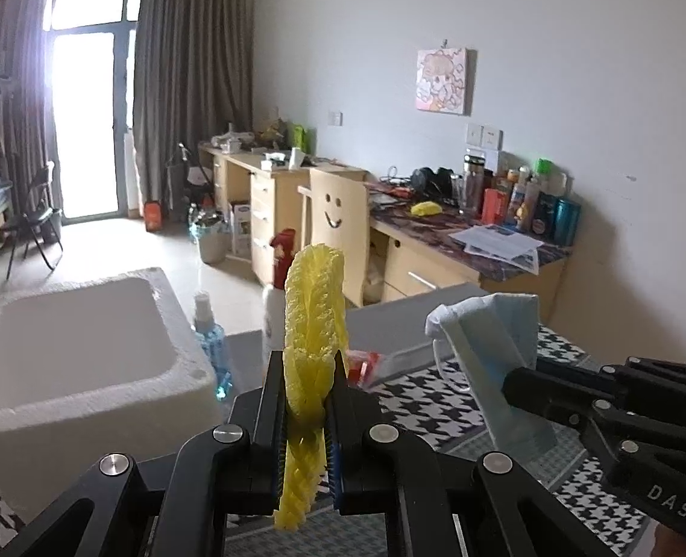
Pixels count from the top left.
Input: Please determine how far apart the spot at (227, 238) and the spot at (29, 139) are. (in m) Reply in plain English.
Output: I'd say 2.22 meters.
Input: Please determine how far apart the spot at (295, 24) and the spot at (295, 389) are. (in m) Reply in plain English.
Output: That's roughly 3.09 meters.
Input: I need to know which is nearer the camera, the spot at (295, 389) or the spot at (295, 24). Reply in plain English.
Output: Looks like the spot at (295, 389).
